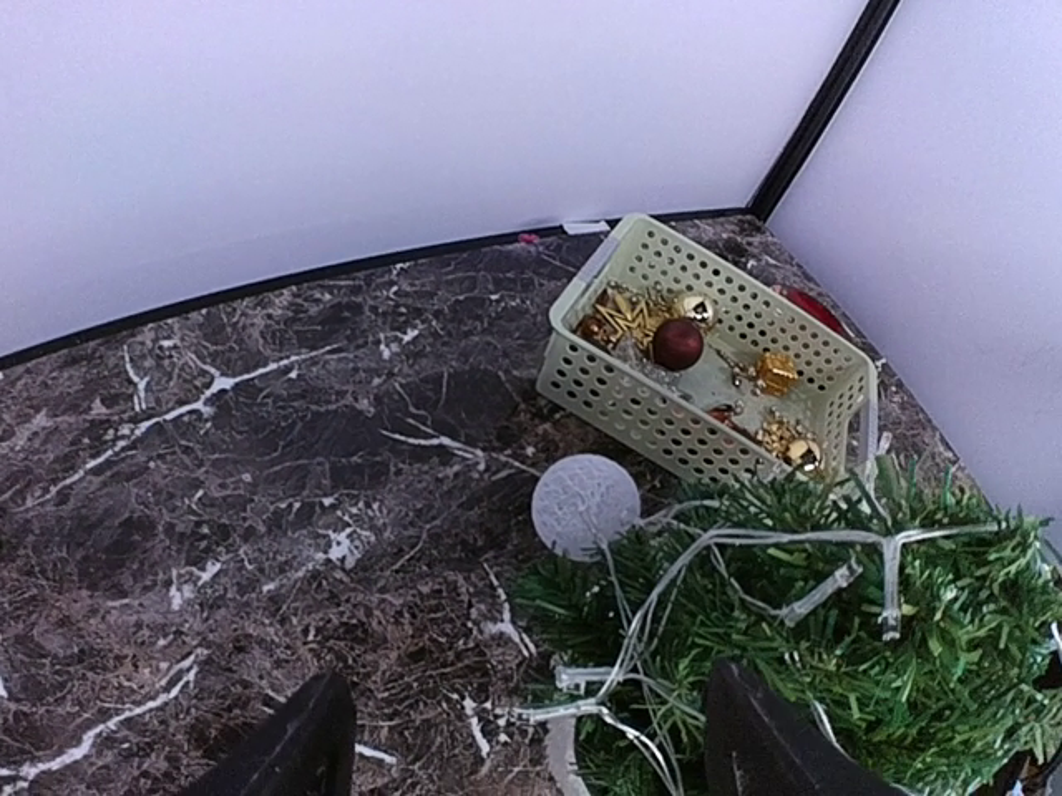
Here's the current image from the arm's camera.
Report the vector from the camera to the white ball as three numbers in mm, with axes x right, y down, z forward. (30, 44, 246)
Output the position of the marble relative to the camera: x, y, z in mm, axes x right, y down, z forward. (-170, 61, 362)
